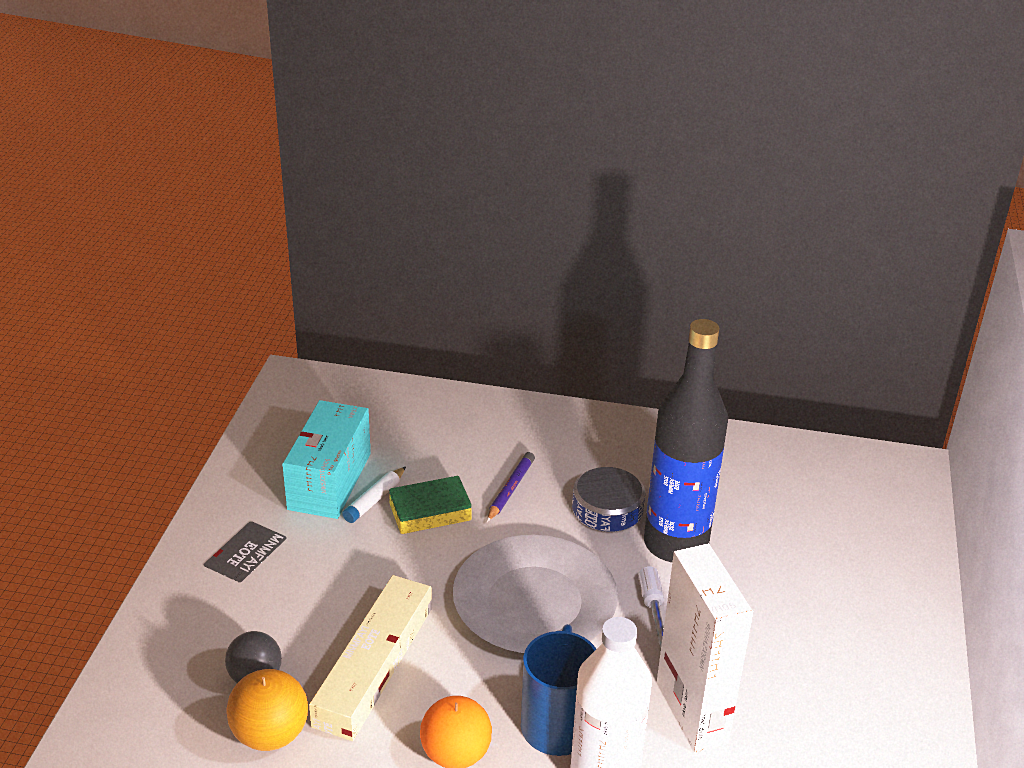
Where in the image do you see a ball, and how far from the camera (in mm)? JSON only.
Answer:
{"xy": [252, 654], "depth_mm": 1353}

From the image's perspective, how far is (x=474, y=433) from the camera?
172.6cm

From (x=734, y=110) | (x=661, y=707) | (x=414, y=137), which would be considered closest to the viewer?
(x=661, y=707)

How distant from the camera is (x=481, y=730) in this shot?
4.215ft

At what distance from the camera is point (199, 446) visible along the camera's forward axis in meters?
2.70

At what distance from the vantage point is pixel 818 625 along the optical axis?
1.47 meters

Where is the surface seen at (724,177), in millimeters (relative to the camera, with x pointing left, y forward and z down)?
(-268, 1704, -260)

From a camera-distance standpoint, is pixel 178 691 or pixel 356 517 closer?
pixel 178 691

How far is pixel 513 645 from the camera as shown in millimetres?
1421

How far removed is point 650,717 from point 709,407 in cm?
32.6

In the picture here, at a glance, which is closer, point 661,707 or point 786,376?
point 661,707

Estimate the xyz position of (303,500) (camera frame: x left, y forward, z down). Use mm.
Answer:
(244, 1586, 137)

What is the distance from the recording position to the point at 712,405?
4.698 feet

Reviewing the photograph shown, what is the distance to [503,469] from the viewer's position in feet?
5.48

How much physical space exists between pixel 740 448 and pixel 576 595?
0.34m

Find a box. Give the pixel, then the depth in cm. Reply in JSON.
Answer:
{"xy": [327, 459], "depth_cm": 156.6}

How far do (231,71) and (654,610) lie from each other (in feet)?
10.16

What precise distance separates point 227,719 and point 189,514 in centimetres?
31.5

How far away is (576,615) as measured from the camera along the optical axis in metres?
1.47
